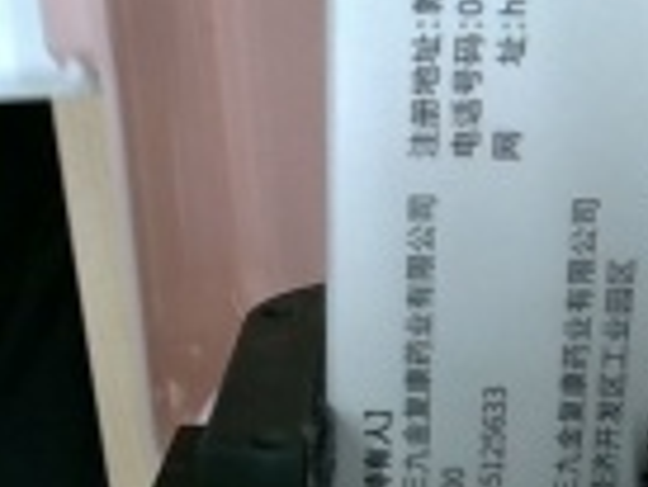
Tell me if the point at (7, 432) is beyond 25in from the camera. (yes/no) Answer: No
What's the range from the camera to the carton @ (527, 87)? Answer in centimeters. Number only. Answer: 7.6
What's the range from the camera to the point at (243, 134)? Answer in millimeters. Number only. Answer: 306
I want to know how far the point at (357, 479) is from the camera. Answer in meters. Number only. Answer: 0.084
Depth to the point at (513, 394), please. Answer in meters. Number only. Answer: 0.082
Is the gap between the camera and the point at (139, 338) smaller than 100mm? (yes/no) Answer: No
